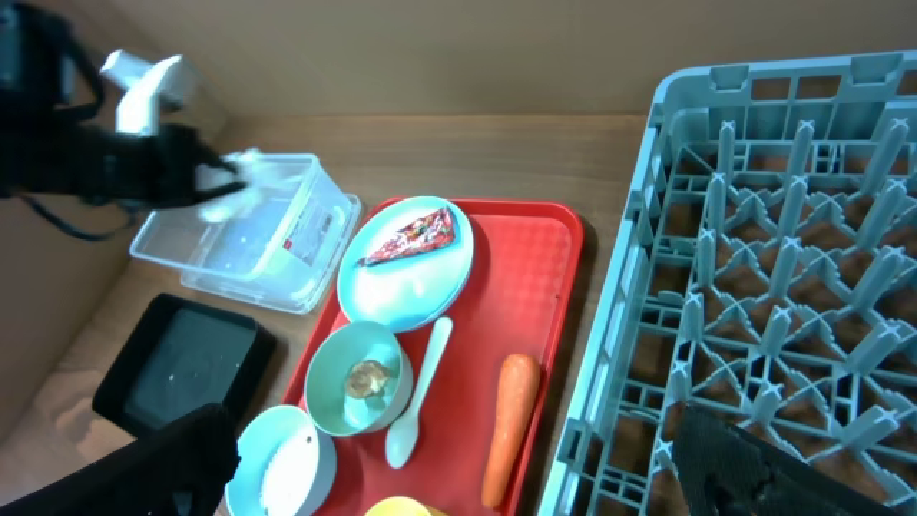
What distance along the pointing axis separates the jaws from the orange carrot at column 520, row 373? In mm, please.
Roughly 258 mm ahead of the tips.
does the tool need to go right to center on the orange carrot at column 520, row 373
yes
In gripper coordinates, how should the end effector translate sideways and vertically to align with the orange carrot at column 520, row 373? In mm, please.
Go 57 mm to the right and 192 mm down.
